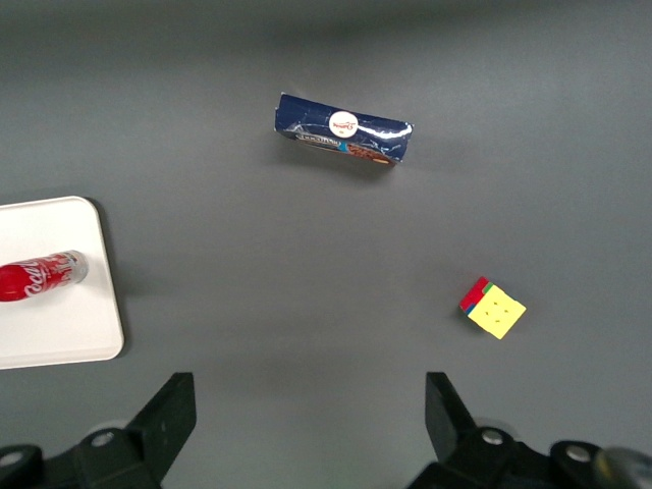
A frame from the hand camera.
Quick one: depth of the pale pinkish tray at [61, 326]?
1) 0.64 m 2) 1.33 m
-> 1)
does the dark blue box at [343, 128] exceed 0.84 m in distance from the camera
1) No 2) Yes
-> 1)
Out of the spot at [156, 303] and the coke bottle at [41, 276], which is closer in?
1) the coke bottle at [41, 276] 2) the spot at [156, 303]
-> 1)
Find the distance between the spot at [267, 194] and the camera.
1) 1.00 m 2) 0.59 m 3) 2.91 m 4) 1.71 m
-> 2)
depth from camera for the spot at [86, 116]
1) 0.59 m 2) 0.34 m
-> 1)
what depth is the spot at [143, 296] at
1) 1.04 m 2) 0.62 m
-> 2)
